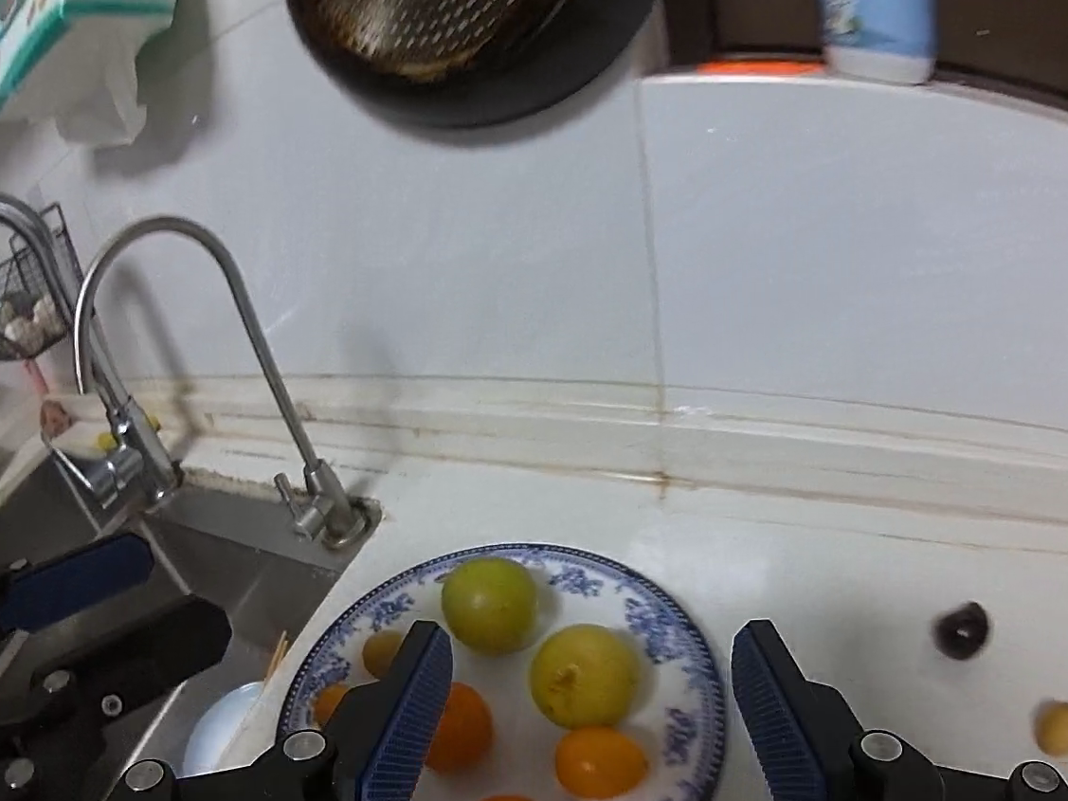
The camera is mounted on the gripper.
**If depth keying removed only the more distant of the yellow fruit at (x=585, y=671) and the faucet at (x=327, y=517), would the faucet disappear from the picture?**
yes

**If the camera may only move in a straight line, which of the faucet or the yellow fruit at (x=585, y=671) is the longer trip to bump?**
the faucet

**Is the horizontal gap from the faucet to the left edge bigger than half the image width?**
no

**If the yellow fruit at (x=585, y=671) tows the faucet behind it, which way is the pair heading in the image, right or left?**
right

